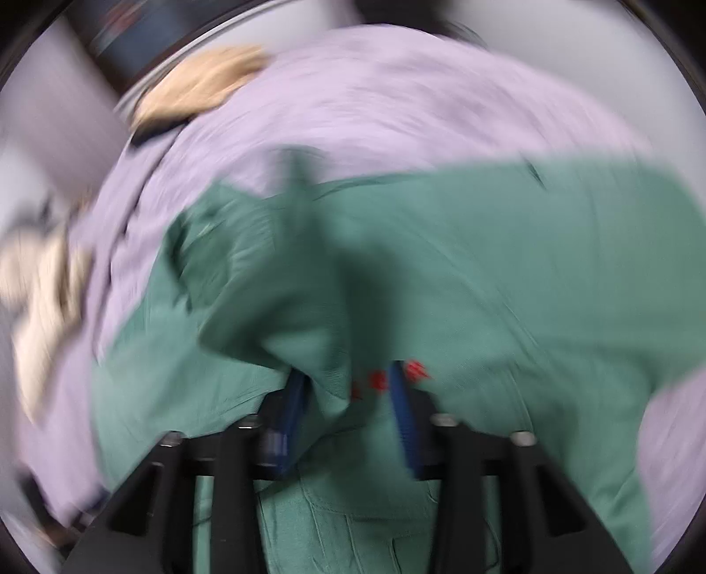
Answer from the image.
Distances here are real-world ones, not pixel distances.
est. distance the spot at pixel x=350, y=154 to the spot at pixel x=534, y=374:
221 mm
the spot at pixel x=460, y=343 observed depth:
136 mm
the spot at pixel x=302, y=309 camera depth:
115 mm
